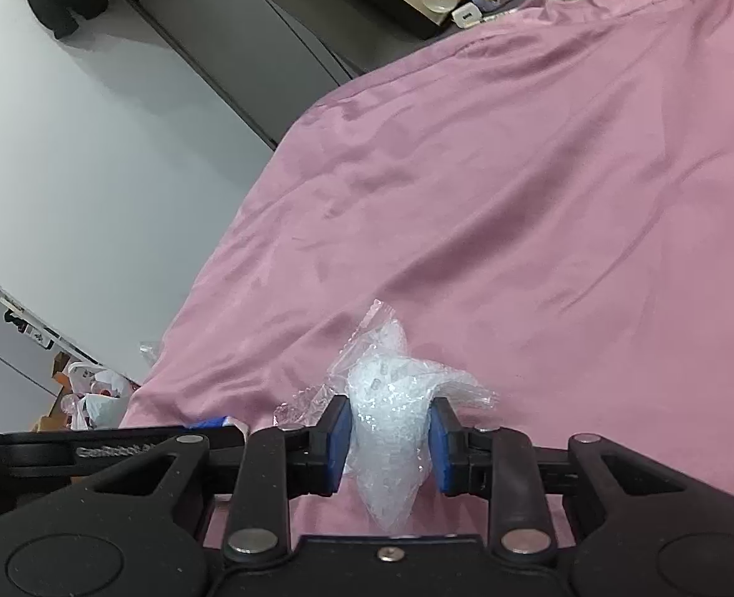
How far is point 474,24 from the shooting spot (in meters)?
0.516

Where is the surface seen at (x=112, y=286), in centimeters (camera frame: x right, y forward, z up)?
(-75.4, 123.7, 3.3)

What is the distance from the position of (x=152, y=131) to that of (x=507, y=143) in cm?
135.2

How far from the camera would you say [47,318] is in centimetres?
109.6

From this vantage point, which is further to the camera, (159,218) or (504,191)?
(159,218)

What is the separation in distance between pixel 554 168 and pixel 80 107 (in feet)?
4.607

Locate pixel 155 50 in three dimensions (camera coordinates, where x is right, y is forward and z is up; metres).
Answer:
(-0.704, 1.263, 0.807)

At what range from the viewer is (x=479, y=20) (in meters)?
0.506

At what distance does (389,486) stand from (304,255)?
23.7 centimetres

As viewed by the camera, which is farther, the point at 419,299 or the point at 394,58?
the point at 394,58

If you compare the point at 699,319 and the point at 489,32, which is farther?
the point at 489,32

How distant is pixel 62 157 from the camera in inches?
43.17

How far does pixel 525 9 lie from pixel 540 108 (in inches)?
6.33

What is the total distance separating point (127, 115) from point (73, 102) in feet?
0.620

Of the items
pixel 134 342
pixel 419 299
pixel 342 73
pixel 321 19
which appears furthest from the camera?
pixel 134 342

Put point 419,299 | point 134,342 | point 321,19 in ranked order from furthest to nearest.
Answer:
point 134,342, point 321,19, point 419,299

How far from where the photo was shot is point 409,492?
0.136 metres

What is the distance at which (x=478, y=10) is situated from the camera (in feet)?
1.734

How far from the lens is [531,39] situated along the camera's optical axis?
0.299 meters

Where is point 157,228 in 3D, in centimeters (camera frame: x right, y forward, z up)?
(-64.9, 133.1, 21.5)

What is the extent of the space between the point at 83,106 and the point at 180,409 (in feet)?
4.070

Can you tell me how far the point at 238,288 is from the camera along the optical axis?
15.47 inches

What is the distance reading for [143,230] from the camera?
51.20 inches
